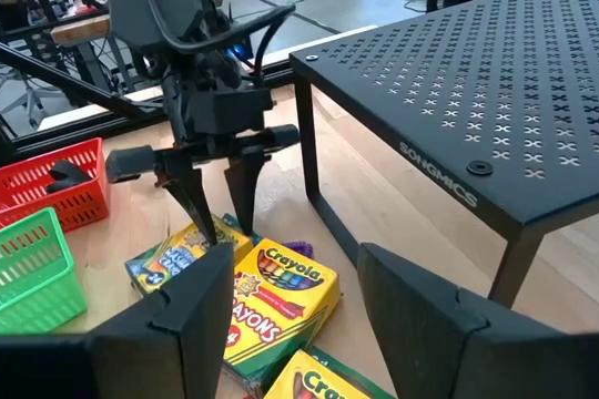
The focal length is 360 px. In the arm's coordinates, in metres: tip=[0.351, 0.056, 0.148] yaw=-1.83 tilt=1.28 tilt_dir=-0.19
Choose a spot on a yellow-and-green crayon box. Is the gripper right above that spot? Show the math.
Yellow-and-green crayon box: pixel (306, 381)
Where the gripper would land: (305, 278)
Gap right in the image ≈ -0.014 m
Gap up in the image ≈ 0.023 m, ignoring height (the point only appears below the landing spot because of the viewpoint)
Image right, in the arm's axes = (cos(yaw), sin(yaw)) = (cos(-1.83), sin(-1.83)) = (-0.256, -0.967)
Image up, in the arm's axes = (-sin(yaw), cos(yaw)) = (0.967, -0.256)
Move = gap right * image right + gap up * image up = -0.014 * (-0.256, -0.967) + 0.023 * (0.967, -0.256) = (0.026, 0.008) m
New position = tip + move = (0.351, 0.056) + (0.026, 0.008) = (0.377, 0.064) m
Distance to move = sqrt(0.026^2 + 0.008^2) = 0.027 m
Lined up (within 0.02 m)? 0.027 >= 0.02, so no
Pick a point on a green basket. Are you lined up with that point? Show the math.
Green basket: pixel (0, 288)
Where the gripper would land: (305, 278)
Gap right in the image ≈ -0.311 m
Gap up in the image ≈ 0.148 m, ignoring height (the point only appears below the landing spot because of the viewpoint)
Image right, in the arm's axes = (cos(yaw), sin(yaw)) = (cos(-1.83), sin(-1.83)) = (-0.256, -0.967)
Image up, in the arm's axes = (-sin(yaw), cos(yaw)) = (0.967, -0.256)
Move = gap right * image right + gap up * image up = -0.311 * (-0.256, -0.967) + 0.148 * (0.967, -0.256) = (0.223, 0.263) m
New position = tip + move = (0.351, 0.056) + (0.223, 0.263) = (0.574, 0.319) m
Distance to move = sqrt(0.223^2 + 0.263^2) = 0.345 m
Lined up (within 0.02 m)? 0.345 >= 0.02, so no
